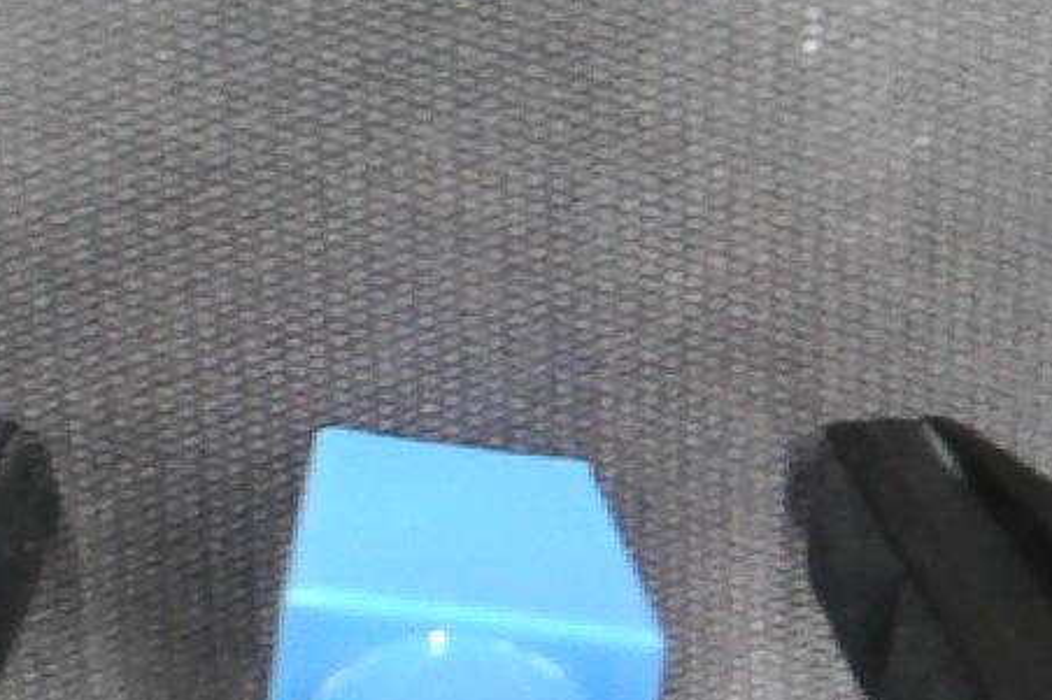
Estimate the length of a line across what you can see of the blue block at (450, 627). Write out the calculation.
Actual size ≈ 3.0 cm
Edges: (281, 606), (665, 654)
Apparent size = √((665 − 281)² + (654 − 606)²) = 387 px
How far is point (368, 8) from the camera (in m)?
0.12
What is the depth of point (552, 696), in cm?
8.6
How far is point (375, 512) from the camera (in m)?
0.11
